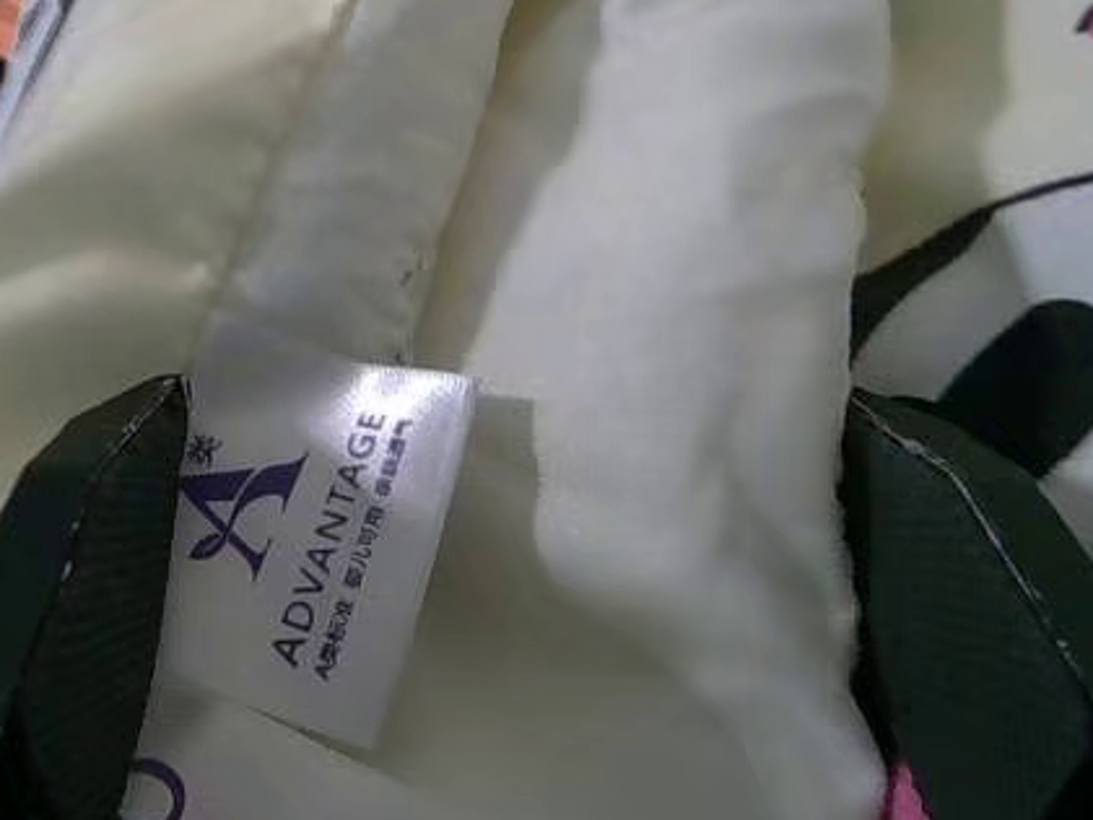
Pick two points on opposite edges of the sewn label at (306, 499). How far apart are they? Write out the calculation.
Physical span ≈ 3.5 cm
Endpoints: (258, 708), (340, 359)
Apparent span = √((340 − 258)² + (708 − 359)²) = 359 px
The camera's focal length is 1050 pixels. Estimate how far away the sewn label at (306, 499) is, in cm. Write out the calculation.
Distance from the camera = focal length × physical span ÷ apparent span = 1050 × 3.5 ÷ 359 = 10.2 cm
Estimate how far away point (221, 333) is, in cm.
11.6
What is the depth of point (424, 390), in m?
0.108
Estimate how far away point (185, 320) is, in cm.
11.7
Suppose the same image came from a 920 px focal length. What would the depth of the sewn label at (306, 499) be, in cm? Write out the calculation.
Distance from the camera = focal length × physical span ÷ apparent span = 920 × 3.5 ÷ 359 = 9.0 cm
